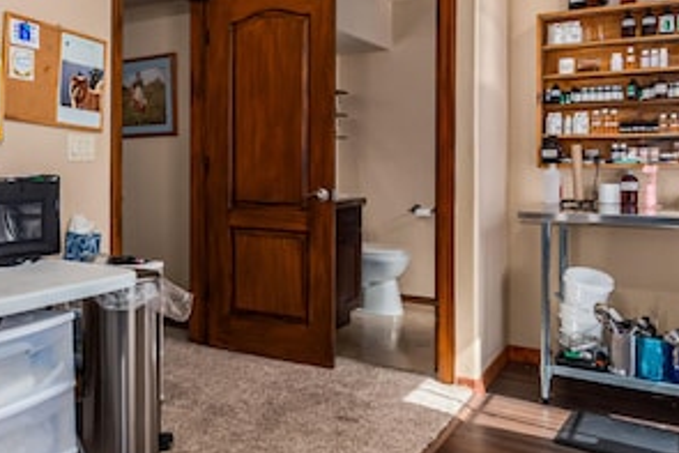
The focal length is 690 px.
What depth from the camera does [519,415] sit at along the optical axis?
3415mm

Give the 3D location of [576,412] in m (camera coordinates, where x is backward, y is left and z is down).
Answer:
(-3.48, -1.01, 0.81)

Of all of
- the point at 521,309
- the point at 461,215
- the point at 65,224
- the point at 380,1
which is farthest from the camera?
the point at 380,1

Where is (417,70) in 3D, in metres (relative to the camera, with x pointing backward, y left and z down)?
(-5.60, -0.58, -1.26)

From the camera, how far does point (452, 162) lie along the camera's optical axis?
3581 millimetres

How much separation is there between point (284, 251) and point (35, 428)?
211 cm

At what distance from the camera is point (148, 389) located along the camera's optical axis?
2558mm

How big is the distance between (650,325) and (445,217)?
3.39 feet

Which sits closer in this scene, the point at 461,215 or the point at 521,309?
the point at 461,215

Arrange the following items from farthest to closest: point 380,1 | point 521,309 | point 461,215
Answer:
point 380,1 > point 521,309 > point 461,215

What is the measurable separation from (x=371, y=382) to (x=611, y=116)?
6.09 ft

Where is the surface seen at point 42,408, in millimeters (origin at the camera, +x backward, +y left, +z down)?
(-1864, 840, 515)

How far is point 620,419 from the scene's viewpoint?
11.2ft

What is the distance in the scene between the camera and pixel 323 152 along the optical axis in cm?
375

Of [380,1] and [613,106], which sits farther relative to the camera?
[380,1]

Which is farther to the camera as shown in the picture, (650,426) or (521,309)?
(521,309)

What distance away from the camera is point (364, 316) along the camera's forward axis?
5.22m

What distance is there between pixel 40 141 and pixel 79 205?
1.25ft

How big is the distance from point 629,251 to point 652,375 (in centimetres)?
72

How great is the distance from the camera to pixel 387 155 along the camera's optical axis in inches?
226

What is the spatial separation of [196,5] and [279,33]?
0.63m

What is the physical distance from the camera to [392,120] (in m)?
5.71

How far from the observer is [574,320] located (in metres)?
3.72
